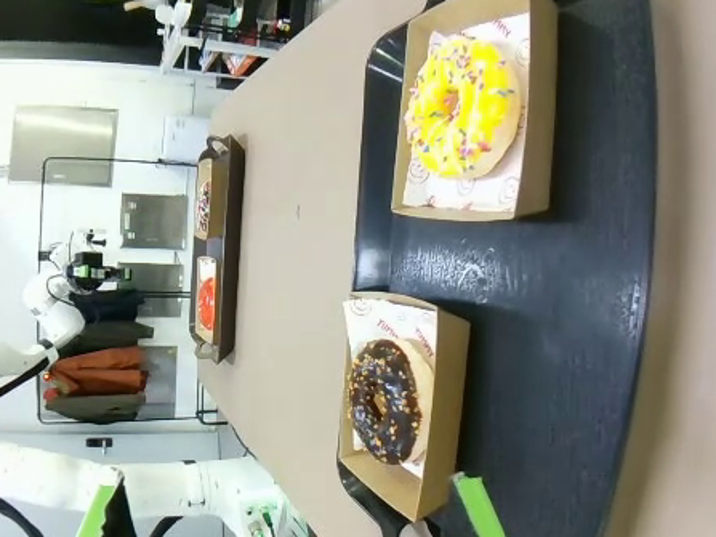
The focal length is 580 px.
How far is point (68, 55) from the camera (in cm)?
403.1
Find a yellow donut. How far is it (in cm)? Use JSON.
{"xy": [463, 103], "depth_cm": 31.2}
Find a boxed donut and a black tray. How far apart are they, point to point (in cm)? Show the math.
Boxed donut: at (407, 343), depth ≈ 39.2 cm
Black tray: at (550, 287), depth ≈ 29.9 cm
Offset in the image plane ≈ 7.0 cm
Depth offset = 39.2 - 29.9 = 9.3 cm
Distance = √(offset in the image plane² + depth offset²) = √(7.0² + 9.3²) = 11.6 cm
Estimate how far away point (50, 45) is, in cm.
397.9
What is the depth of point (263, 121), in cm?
82.8
